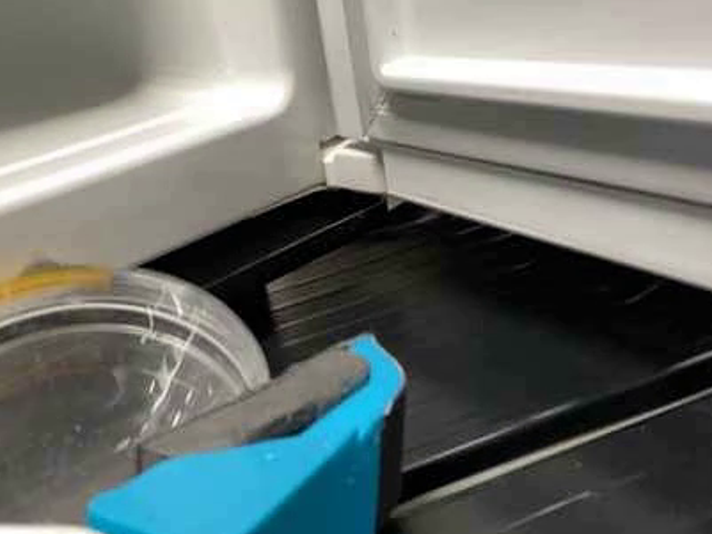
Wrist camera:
farther item, point 178,43 vs point 352,62: Point 178,43
point 460,467 depth estimate: 20.1 cm
closer to viewer point 253,123 vs point 663,77: Point 663,77
Distance (point 352,62, point 178,43): 9.7 cm
camera range to point 173,219: 26.0 cm
point 185,217 to point 253,123 dist: 4.1 cm
depth at point 185,217: 26.4 cm
